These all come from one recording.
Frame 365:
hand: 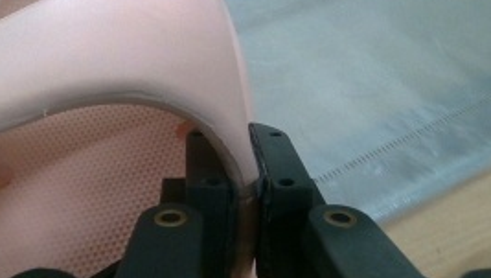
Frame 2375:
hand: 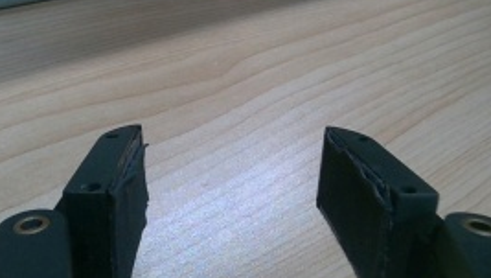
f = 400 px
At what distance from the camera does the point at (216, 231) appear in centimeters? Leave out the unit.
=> 14.7
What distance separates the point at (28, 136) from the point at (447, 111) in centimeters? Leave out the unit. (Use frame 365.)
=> 18.5
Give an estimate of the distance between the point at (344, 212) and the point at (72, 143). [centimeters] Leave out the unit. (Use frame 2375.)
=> 10.6
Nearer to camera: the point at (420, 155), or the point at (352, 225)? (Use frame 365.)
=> point at (352, 225)
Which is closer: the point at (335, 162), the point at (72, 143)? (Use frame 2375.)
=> point at (335, 162)
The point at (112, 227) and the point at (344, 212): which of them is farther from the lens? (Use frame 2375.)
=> point at (344, 212)
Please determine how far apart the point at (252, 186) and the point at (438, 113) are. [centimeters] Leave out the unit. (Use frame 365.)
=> 14.6
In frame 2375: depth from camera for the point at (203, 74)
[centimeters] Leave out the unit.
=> 19.3
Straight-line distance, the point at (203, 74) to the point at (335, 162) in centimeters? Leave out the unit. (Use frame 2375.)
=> 10.7
